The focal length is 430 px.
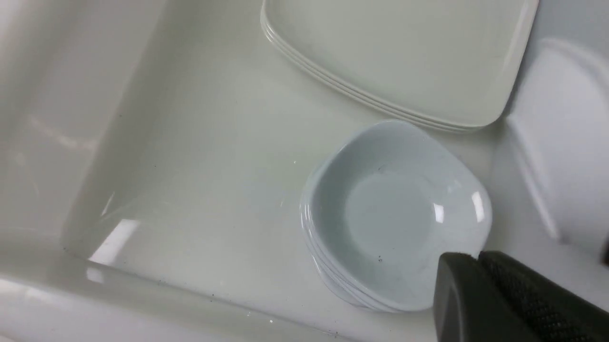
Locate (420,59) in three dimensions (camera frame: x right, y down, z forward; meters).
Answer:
(0.106, -0.109, 0.400)

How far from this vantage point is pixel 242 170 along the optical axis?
0.372 meters

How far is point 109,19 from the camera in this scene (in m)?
0.354

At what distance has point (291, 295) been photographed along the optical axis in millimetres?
350

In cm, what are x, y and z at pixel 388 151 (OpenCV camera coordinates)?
(6.3, -1.9, 33.0)

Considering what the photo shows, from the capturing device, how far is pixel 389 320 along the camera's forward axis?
357 millimetres

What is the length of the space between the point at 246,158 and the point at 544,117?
9.84 inches

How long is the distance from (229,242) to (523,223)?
0.237 meters

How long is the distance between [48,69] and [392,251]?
28.0cm

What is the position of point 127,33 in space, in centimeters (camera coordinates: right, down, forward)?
(-15.8, -12.7, 38.1)

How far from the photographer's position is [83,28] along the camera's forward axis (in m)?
0.325

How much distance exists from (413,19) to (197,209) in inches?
10.53

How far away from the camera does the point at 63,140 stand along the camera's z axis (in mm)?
348

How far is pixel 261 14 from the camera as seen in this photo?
0.371 m

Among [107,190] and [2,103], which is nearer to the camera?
[2,103]

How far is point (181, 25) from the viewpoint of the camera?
0.402 metres

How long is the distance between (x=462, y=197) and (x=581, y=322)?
9.76 inches

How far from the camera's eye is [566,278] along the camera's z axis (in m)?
0.287

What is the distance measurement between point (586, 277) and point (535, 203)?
0.077 m

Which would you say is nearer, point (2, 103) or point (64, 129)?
point (2, 103)
